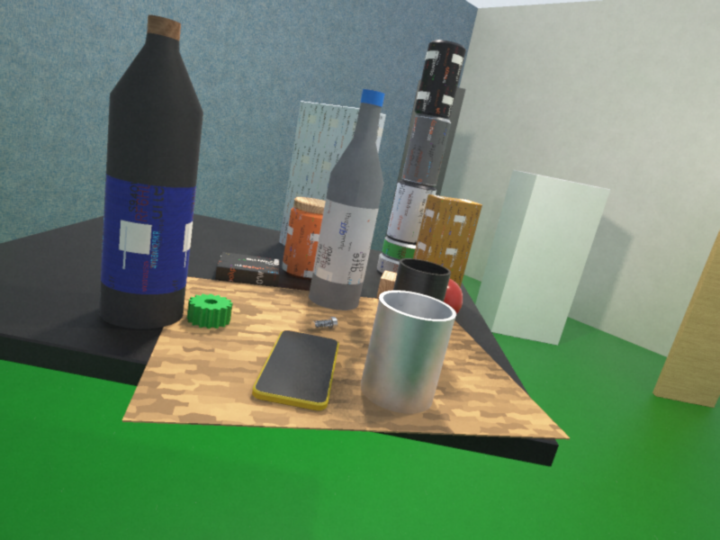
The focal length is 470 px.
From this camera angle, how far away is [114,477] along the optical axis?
139.6cm

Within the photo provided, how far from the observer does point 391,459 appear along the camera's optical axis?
5.666 feet

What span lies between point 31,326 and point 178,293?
0.14 meters

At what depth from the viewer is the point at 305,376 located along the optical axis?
0.46 meters

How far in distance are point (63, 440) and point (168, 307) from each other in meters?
1.33

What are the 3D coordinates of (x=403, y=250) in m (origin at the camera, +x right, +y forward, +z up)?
(0.081, 0.871, 0.036)

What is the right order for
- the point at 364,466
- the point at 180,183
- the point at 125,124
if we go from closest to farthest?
the point at 125,124 → the point at 180,183 → the point at 364,466

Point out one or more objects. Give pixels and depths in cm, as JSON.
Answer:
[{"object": "bolt", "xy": [325, 323], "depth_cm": 58.7}, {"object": "bottle", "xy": [350, 214], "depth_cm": 63.1}, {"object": "jar", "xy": [302, 237], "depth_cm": 75.5}, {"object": "gear", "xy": [209, 310], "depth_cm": 52.7}]

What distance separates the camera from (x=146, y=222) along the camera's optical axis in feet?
1.54

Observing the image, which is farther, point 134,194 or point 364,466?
point 364,466

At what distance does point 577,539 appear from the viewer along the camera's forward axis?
152.2 centimetres

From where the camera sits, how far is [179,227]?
49.3 centimetres

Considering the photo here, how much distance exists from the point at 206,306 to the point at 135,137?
0.635 feet

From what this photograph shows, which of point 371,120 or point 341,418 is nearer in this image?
point 341,418

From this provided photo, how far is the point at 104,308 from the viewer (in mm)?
500

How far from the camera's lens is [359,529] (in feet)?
4.55

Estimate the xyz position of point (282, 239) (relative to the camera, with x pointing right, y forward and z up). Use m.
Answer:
(-0.163, 0.976, 0.063)

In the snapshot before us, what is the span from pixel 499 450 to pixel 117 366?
1.231 ft
